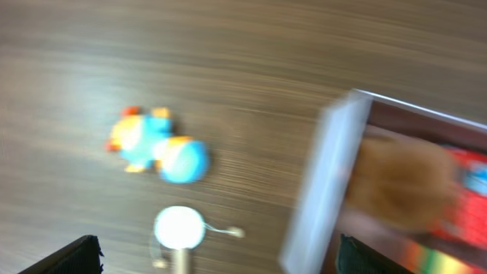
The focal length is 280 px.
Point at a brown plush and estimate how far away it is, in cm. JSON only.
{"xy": [401, 188], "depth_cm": 25.2}
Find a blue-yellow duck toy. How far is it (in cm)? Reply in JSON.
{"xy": [145, 141], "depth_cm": 30.0}
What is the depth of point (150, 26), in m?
0.353
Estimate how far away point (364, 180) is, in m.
0.268
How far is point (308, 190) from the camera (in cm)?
32.0
